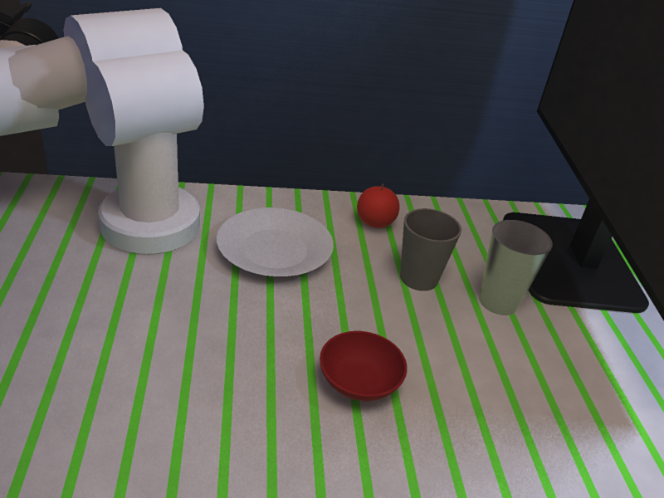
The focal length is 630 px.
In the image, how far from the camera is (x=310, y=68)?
1.275m

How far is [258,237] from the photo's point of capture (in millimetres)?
903

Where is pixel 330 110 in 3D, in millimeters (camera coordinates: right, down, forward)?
(-3, -291, 1334)

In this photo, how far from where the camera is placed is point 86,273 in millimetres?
805

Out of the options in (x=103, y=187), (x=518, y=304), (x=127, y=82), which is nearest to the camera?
(x=127, y=82)

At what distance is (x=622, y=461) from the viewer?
0.667m

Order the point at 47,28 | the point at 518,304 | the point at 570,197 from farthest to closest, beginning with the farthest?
1. the point at 570,197
2. the point at 47,28
3. the point at 518,304

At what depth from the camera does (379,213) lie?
0.928m

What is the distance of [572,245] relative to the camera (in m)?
0.964

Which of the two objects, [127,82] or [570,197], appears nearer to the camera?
[127,82]

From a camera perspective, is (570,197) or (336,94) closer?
(336,94)

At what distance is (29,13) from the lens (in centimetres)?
116.8

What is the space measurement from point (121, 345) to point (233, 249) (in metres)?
0.211

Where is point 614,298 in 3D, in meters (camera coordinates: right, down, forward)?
(0.391, 0.068, 0.877)

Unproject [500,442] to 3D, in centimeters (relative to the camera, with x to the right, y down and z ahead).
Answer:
(17.7, 20.4, 66.8)

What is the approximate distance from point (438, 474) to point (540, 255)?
29.5 cm

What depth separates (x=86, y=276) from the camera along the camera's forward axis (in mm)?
800

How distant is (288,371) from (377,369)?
0.333ft

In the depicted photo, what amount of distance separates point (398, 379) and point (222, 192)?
45.0 cm

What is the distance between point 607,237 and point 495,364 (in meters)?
0.283

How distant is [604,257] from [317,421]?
1.786 feet

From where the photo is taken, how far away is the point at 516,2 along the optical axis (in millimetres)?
1231

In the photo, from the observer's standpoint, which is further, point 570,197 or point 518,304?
point 570,197
